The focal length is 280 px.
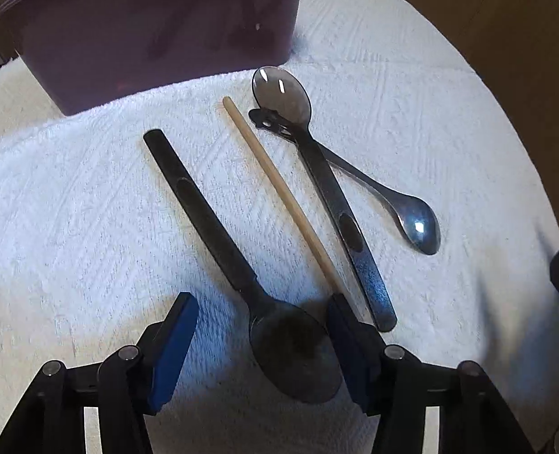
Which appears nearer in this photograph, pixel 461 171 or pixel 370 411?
pixel 370 411

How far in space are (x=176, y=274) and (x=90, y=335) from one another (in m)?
0.058

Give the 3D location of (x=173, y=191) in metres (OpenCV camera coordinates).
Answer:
(-0.055, -0.019, 0.136)

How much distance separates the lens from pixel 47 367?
5.7 centimetres

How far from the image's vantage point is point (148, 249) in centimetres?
12.6

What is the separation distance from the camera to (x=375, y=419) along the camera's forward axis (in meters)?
0.108

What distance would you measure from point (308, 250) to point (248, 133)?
7.5cm

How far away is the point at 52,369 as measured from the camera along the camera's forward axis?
57 millimetres

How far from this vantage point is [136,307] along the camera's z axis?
4.58 inches

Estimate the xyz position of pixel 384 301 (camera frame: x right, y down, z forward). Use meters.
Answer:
(0.052, 0.037, 0.127)

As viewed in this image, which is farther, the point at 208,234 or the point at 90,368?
the point at 208,234

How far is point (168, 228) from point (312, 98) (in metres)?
0.121

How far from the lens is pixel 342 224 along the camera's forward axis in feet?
0.447

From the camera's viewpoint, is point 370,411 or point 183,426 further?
point 183,426

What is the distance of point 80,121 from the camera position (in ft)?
0.484

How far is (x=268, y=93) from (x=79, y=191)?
128mm

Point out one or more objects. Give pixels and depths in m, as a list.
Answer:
- white towel (38, 213): 0.124 m
- wooden chopstick (277, 186): 0.144 m
- black spoon (219, 245): 0.127 m
- steel spoon (413, 218): 0.143 m
- dark translucent spoon (323, 173): 0.144 m
- purple utensil caddy (156, 29): 0.117 m

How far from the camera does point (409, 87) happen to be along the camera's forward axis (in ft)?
0.604
